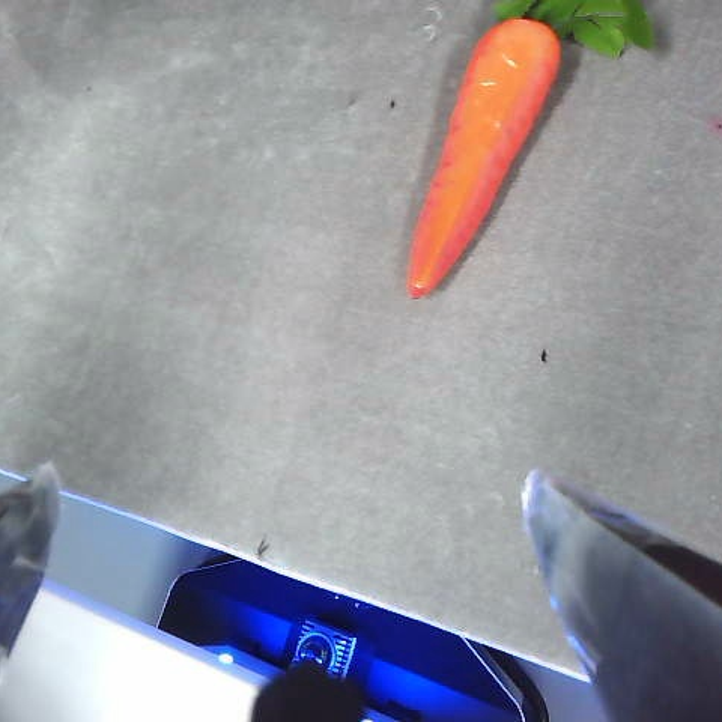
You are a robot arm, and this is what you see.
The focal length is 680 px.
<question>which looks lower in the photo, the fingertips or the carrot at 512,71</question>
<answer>The fingertips.</answer>
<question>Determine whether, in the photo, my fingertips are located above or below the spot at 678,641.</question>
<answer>Above.</answer>
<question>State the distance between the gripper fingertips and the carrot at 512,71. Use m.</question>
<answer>0.264 m.</answer>
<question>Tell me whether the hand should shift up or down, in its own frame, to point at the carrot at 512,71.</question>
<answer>Up.</answer>
